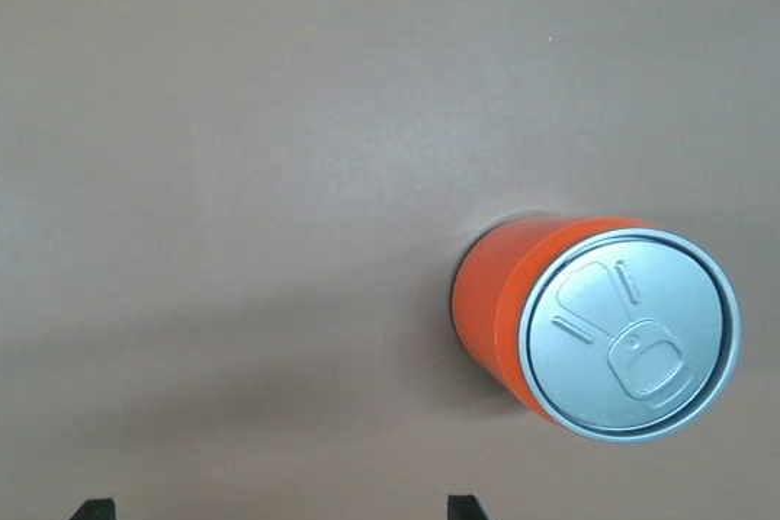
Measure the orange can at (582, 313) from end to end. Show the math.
True size ≈ 24.6 cm
Opposite edges: (464, 261), (726, 378)
Apparent size = √((726 − 464)² + (378 − 261)²) = 287 px
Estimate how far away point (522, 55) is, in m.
0.587
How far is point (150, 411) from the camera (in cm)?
65.5
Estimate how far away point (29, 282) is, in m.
0.634
